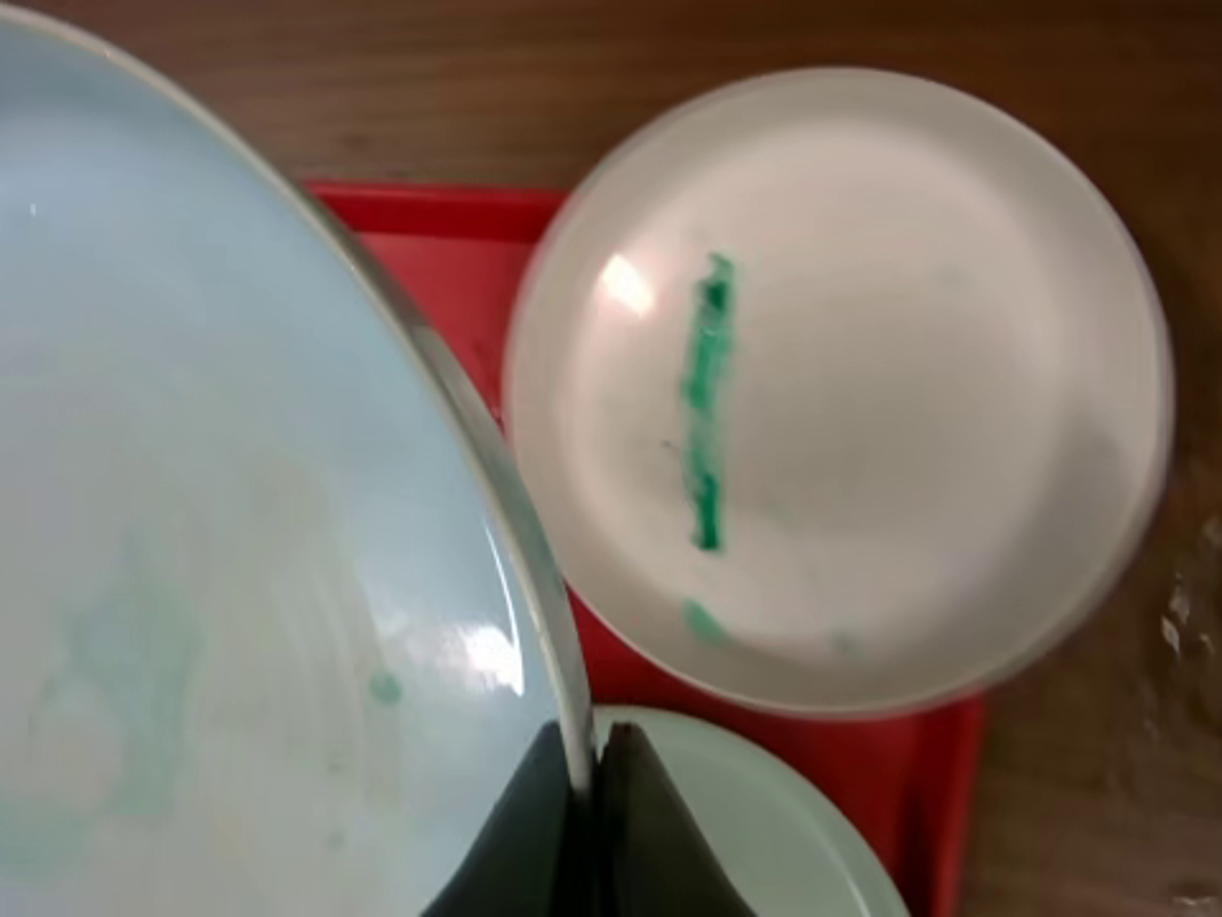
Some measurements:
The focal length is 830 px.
the red tray depth: 304 millimetres
the white plate at (922, 431) width estimate: 185 millimetres
the white plate at (922, 431) to the red tray at (454, 238) dist: 176 millimetres
depth to the white plate at (922, 431): 252 millimetres
